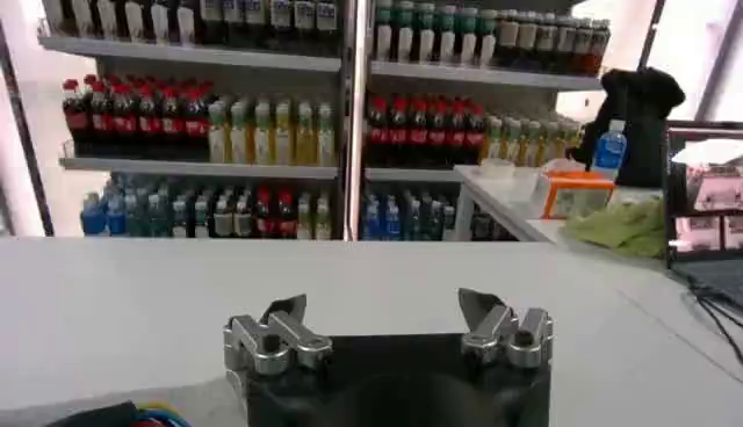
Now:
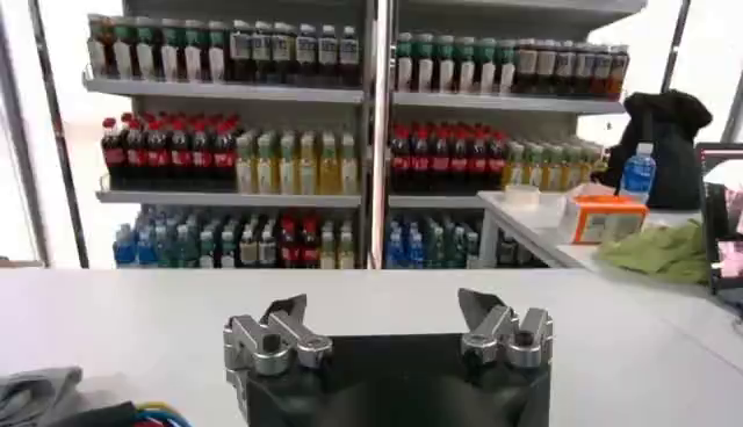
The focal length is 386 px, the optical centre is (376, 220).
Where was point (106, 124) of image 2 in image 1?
[67, 86]
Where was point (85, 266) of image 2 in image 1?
[50, 233]
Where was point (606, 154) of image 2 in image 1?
[582, 131]
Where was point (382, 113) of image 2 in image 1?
[360, 83]
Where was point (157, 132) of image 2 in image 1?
[123, 97]
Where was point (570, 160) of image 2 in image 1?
[547, 136]
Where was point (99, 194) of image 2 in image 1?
[62, 161]
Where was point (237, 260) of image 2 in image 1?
[211, 231]
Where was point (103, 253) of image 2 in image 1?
[70, 221]
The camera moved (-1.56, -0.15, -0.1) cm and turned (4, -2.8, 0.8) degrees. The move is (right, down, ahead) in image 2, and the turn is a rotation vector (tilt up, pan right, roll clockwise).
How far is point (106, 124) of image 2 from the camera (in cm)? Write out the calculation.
Same point in image 1: (67, 86)
Lens distortion: small
Without the rotation = (67, 86) rotated by (-4, 2.8, -0.8) degrees = (101, 124)
Parallax in x = 101 - 106 = -5 px, too small to triangulate
Estimated depth ≈ 125.4 cm
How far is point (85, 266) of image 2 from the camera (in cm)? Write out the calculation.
Same point in image 1: (50, 233)
Lens distortion: small
Without the rotation = (50, 233) rotated by (-4, 2.8, -0.8) degrees = (80, 263)
Parallax in x = 80 - 85 = -5 px, too small to triangulate
Estimated depth ≈ 125.1 cm
